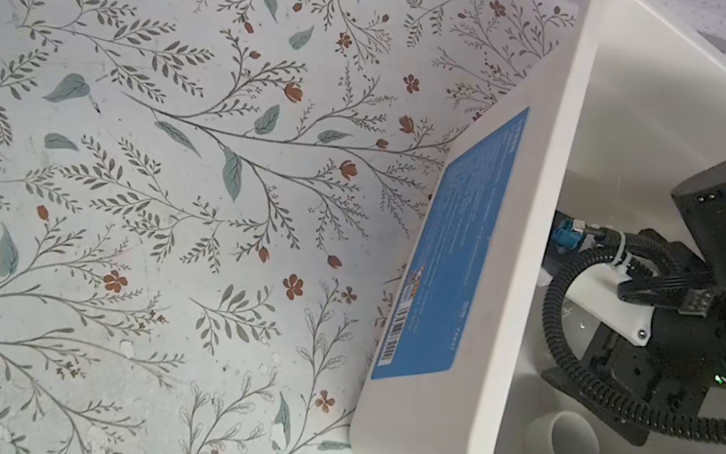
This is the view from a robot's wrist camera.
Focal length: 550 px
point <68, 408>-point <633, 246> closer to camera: point <68, 408>
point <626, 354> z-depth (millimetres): 389
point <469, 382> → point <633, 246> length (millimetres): 190
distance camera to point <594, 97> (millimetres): 439
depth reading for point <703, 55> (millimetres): 394
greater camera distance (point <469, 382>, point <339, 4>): point <339, 4>
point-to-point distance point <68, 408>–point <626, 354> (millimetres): 354
